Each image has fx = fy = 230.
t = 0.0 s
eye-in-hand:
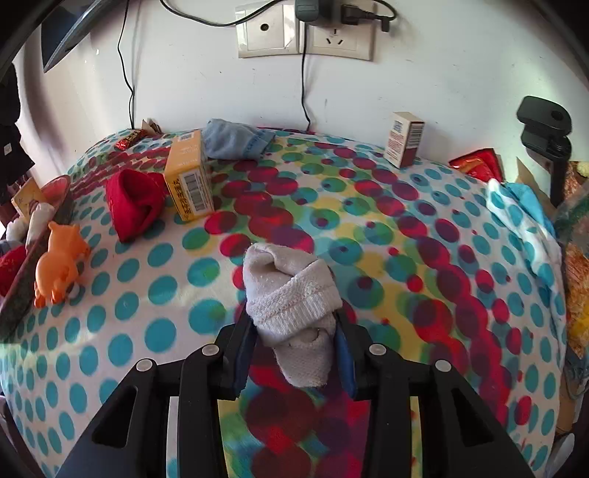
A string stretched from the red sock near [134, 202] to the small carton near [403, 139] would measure twenty-six centimetres.
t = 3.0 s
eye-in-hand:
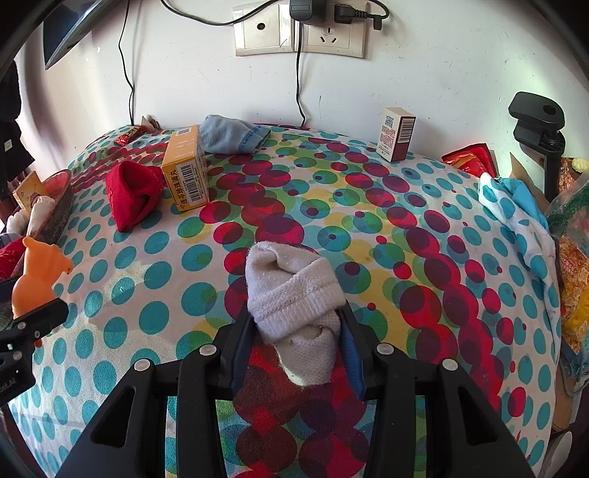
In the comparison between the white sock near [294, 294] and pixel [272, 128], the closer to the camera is the white sock near [294, 294].
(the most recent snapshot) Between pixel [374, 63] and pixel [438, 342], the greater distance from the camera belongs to pixel [374, 63].
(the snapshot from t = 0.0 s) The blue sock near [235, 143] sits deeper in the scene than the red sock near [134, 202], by nine centimetres.
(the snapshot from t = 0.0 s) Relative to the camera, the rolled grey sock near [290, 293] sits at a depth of ten centimetres.
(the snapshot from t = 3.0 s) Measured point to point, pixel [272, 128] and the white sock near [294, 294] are twenty-seven centimetres apart.
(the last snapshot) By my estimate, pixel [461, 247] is sixteen centimetres from the camera.
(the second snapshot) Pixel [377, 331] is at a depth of twelve centimetres.
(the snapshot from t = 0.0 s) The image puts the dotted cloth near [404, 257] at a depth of fifteen centimetres.
